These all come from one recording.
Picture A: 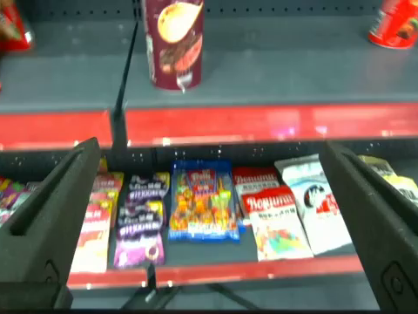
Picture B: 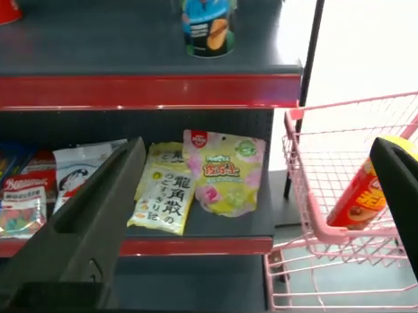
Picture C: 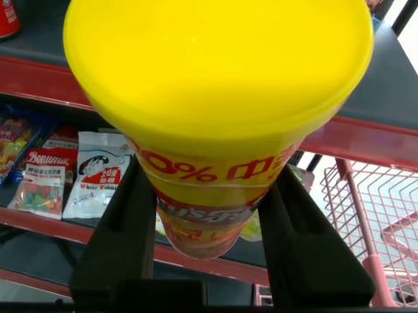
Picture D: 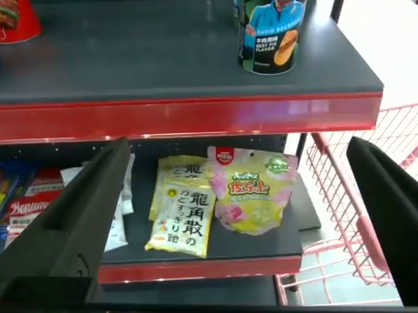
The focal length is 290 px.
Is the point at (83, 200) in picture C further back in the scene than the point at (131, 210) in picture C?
Yes
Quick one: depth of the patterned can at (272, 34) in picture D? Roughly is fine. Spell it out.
Twenty-eight centimetres
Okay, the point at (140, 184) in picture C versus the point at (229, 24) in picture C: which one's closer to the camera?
The point at (229, 24) in picture C
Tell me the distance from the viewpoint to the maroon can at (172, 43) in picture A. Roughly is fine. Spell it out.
Thirty centimetres
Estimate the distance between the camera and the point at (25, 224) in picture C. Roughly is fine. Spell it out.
Sixty-one centimetres
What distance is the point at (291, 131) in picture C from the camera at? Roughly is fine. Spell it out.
Five centimetres
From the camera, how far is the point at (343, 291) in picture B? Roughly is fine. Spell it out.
One hundred centimetres
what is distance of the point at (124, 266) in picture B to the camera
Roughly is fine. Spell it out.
One hundred three centimetres
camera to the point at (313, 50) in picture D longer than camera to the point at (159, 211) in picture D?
No
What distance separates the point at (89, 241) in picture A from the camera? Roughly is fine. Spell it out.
Sixty centimetres
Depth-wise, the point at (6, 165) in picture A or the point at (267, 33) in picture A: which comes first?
The point at (267, 33) in picture A
